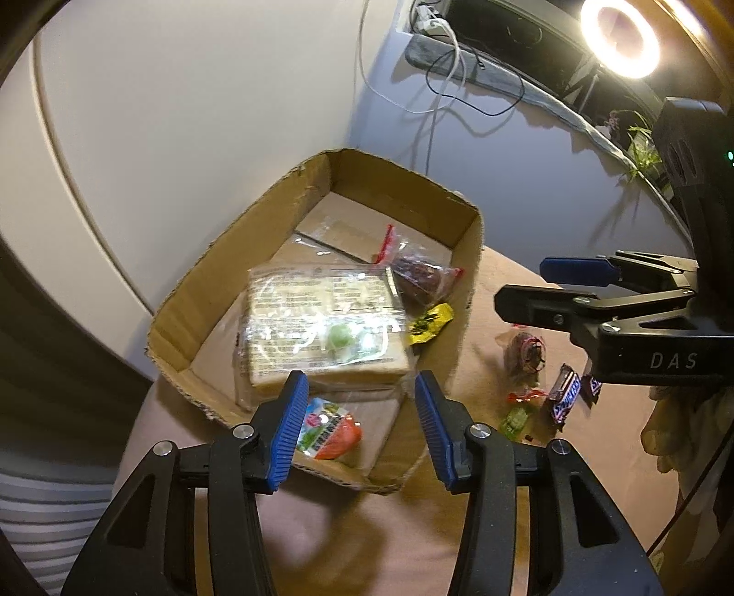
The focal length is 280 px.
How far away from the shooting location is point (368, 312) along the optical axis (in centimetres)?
18.5

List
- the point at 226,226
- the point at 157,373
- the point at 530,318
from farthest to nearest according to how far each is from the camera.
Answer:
the point at 226,226 → the point at 157,373 → the point at 530,318

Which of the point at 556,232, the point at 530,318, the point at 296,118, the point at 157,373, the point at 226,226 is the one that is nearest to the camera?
the point at 530,318

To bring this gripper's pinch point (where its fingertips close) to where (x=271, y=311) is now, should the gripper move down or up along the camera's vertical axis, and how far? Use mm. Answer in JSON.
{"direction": "up", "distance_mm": 29}

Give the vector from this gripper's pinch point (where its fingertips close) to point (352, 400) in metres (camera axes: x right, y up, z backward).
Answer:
(-0.007, -0.034, -0.060)

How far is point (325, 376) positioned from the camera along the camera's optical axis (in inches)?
6.58

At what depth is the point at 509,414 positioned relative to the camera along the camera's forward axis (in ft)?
0.691

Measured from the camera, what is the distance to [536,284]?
1.009ft

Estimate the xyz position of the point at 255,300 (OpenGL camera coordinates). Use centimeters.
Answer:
(-6.9, 0.1, -17.4)

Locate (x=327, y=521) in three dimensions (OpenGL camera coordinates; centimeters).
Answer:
(-2.3, -14.5, -14.4)

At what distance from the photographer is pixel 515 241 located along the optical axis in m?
0.717

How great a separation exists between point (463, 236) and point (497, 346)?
0.380 ft

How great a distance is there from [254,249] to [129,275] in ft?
0.340

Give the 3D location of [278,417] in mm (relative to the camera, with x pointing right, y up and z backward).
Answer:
(-28, -38, -85)

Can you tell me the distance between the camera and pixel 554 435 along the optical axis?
0.209 meters

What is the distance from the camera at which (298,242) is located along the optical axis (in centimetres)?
25.4

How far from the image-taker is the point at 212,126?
0.482ft

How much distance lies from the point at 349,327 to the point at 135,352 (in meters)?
0.147

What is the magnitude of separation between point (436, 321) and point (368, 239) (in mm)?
111

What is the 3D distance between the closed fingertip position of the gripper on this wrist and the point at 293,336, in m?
0.057

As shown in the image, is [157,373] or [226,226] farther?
[226,226]

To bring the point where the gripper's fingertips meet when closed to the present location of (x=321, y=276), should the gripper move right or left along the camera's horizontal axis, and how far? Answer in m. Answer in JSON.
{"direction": "left", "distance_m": 0.028}

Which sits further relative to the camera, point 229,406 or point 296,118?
point 296,118

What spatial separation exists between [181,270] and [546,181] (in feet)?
2.430

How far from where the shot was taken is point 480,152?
557 millimetres

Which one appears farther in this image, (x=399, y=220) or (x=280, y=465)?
(x=399, y=220)

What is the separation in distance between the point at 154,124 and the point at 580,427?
0.437 m
